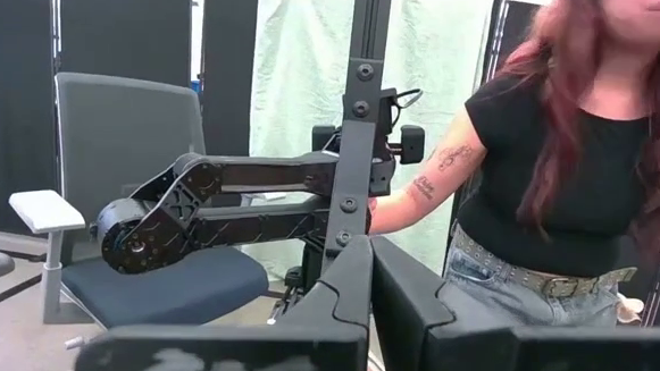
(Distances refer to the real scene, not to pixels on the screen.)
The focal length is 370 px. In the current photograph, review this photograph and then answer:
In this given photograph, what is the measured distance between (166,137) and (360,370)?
141.9 centimetres

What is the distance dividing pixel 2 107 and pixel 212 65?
1642 mm

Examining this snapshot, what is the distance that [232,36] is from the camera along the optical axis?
93.13 inches

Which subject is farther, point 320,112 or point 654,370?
point 320,112

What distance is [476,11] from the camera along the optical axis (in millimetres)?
1923

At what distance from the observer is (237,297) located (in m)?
1.328

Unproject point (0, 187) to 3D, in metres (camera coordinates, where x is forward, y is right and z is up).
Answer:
(2.747, -2.485, -0.017)

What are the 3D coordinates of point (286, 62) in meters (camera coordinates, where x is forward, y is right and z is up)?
(2.242, -0.263, 0.751)

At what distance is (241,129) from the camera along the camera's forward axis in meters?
2.436

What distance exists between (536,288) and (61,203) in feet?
3.970

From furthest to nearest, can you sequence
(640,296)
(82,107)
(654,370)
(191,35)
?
(191,35)
(640,296)
(82,107)
(654,370)

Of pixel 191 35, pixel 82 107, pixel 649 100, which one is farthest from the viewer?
pixel 191 35

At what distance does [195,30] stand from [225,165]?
8.233ft

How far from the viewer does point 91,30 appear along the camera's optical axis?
256.0cm

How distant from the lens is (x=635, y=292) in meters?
1.839

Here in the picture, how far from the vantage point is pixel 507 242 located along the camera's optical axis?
2.100 ft

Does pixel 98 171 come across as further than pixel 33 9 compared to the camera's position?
No

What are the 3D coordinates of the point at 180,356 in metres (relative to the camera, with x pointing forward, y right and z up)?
(0.035, -0.014, -0.017)

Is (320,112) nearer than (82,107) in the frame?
No

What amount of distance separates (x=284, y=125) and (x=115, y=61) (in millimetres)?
1349

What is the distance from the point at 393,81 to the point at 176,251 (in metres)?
1.964

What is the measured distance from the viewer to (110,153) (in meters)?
1.178

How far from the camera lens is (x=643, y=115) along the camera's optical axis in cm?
54.9
